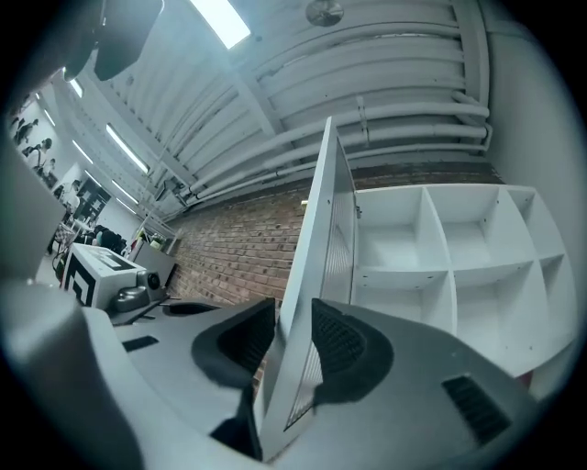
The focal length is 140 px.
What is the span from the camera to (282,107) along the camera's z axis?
101.4cm

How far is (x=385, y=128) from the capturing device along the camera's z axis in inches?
26.95

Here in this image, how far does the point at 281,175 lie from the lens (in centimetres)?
126.6

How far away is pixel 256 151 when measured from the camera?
1080mm

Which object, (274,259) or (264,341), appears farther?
(274,259)

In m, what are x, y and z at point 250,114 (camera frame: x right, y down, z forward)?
(-0.421, -1.185, 1.100)

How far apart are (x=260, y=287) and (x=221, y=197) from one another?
1.716 metres

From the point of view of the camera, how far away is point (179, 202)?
2.287 m

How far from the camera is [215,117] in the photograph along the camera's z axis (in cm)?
115.8

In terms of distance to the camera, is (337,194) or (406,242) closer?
(337,194)

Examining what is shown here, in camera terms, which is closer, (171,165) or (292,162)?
(292,162)

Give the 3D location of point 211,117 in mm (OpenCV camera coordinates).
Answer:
(-924, -1303, 1161)

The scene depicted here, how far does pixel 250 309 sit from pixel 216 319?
0.024 meters

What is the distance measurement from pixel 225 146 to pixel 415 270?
80.77 inches

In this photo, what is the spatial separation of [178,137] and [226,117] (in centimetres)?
94.8

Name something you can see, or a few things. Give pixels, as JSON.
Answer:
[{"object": "cabinet", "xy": [441, 267]}]

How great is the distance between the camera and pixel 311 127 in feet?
2.681

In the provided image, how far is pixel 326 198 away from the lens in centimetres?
16.2
